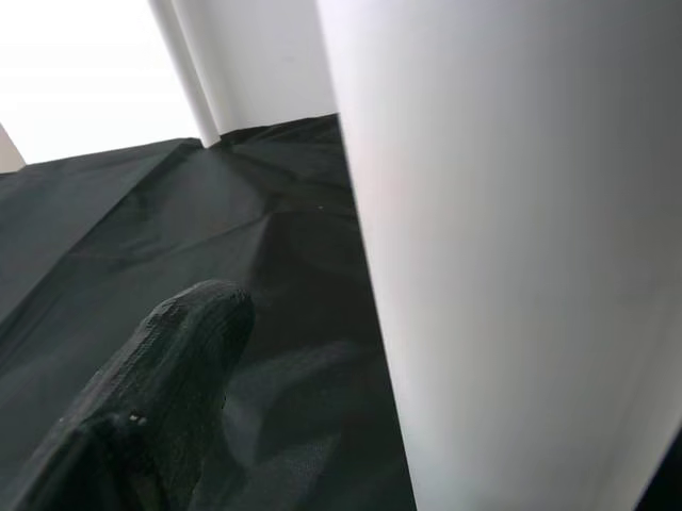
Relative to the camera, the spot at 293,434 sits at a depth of 17.8 cm.
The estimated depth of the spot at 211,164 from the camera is 49.5 cm.
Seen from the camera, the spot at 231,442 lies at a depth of 17.7 cm.
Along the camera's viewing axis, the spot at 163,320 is 7.4 cm out.
